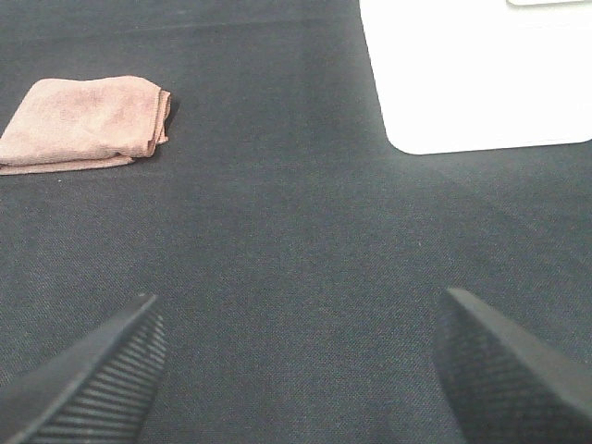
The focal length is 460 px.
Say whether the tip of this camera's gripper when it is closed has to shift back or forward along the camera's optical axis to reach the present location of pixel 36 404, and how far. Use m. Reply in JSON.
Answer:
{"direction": "back", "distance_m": 0.049}

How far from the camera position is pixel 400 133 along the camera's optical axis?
501 millimetres

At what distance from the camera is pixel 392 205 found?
0.449 meters

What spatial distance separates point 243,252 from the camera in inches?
16.69

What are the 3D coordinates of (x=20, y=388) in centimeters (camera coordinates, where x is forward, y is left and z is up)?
(7.7, 4.5, -3.0)

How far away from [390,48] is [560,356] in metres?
0.536

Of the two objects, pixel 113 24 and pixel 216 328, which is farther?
pixel 113 24

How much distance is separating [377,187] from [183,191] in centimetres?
19.8

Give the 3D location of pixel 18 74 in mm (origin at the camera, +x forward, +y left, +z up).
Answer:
(619, 369, 174)

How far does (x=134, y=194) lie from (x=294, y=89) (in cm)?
23.1

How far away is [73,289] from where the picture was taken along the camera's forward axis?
1.347ft

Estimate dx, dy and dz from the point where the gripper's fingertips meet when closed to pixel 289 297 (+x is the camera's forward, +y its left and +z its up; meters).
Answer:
(0.273, 0.006, -0.046)

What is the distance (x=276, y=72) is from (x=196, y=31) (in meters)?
0.156

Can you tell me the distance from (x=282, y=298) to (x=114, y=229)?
0.183 metres

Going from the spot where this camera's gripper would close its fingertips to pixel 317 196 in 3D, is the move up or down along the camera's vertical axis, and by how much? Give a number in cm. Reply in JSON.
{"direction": "up", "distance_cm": 4.1}

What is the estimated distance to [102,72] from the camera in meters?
0.612

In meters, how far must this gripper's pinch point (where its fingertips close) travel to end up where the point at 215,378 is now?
0.262

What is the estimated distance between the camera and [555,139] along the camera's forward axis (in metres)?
0.481

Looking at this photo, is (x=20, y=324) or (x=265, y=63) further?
(x=265, y=63)

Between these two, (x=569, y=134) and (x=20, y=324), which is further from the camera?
(x=569, y=134)

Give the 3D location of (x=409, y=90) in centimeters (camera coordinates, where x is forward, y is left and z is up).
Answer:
(53.5, -13.0, 13.3)

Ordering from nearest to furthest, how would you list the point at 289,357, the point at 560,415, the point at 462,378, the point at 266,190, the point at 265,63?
1. the point at 560,415
2. the point at 462,378
3. the point at 289,357
4. the point at 266,190
5. the point at 265,63

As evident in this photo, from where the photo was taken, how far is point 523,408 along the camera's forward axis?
8.0cm

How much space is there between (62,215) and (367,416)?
13.54 inches

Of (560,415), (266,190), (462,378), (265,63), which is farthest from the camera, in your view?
(265,63)

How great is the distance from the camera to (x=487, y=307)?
0.345 ft

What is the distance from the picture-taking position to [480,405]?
0.097 m
